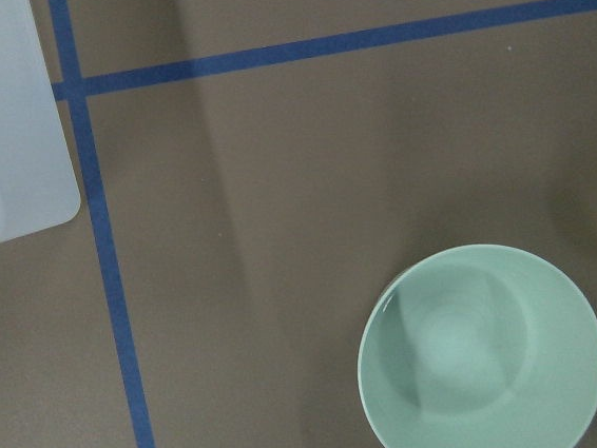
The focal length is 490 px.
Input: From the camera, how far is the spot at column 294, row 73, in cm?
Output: About 27 cm.
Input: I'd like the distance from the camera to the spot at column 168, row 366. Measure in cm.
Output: About 27 cm.
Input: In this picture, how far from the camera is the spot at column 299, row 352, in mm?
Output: About 274 mm.
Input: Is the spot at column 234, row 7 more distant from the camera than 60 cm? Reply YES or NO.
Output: NO.
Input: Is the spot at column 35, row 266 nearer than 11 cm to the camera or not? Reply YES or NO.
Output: NO.
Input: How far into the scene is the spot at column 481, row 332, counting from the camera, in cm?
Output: About 27 cm.
